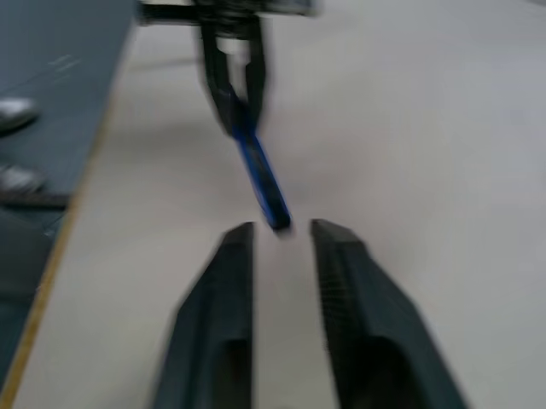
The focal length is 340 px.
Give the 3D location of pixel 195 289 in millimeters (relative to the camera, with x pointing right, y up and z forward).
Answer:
(-15, -17, 68)

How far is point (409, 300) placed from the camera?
66 mm

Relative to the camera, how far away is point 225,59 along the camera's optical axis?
170mm

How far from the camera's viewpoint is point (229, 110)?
169 millimetres

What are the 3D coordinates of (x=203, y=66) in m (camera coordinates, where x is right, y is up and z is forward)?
(-0.032, 0.069, 0.167)

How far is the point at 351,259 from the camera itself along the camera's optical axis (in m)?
0.072

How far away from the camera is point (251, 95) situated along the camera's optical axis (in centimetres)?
17.2

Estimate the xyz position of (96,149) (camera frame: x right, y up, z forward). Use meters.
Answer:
(-0.108, 0.034, 0.210)

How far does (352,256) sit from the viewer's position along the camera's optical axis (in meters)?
0.073

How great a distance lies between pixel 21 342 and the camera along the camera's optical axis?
5.73 inches

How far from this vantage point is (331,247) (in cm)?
7.6

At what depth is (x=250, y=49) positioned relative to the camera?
0.567 ft
